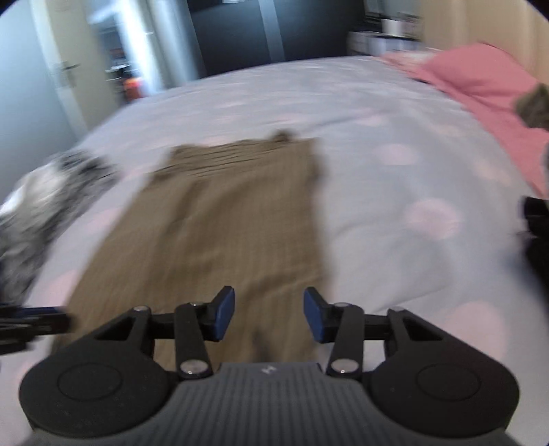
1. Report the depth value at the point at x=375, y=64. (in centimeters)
97.6cm
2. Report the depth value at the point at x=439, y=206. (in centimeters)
27.9cm
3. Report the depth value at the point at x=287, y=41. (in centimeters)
184.1cm
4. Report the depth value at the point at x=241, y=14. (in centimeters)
168.1cm
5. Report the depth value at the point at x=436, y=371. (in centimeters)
4.8cm
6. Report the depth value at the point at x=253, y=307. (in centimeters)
20.4cm
